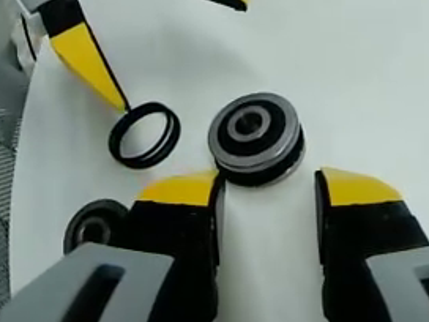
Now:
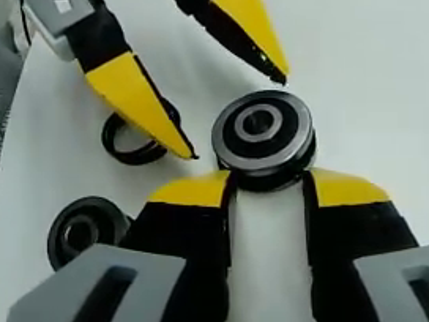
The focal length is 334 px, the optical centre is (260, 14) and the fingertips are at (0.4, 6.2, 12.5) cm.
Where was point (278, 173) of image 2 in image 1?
[267, 170]
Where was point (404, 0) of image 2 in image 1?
out of view
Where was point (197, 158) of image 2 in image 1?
[194, 159]
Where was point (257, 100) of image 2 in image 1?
[248, 102]
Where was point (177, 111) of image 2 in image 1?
[177, 117]
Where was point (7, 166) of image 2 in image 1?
[19, 178]
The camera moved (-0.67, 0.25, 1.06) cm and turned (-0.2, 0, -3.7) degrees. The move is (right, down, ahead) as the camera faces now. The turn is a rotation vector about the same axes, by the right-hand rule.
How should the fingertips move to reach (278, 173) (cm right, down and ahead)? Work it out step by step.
Same point in image 1: (267, 170)
Lens distortion: too large to triangulate
Depth by eye: about 11.3 cm
Right of the camera: about 0.7 cm
Down from the camera: about 5.9 cm
Offset = (right, down, depth) - fingertips = (0.7, 5.9, 11.3) - (0.4, 6.2, 12.5) = (0.3, -0.3, -1.2) cm
Would the fingertips close on that exact spot? yes
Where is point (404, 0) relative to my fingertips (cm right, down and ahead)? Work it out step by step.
Same point in image 1: out of view, so can't triangulate
Depth by eye: about 20.5 cm
Right of the camera: about 9.5 cm
Down from the camera: about -0.9 cm
Offset = (right, down, depth) - fingertips = (9.5, -0.9, 20.5) - (0.4, 6.2, 12.5) = (9.1, -7.1, 8.0) cm
Would the fingertips close on that exact spot? no
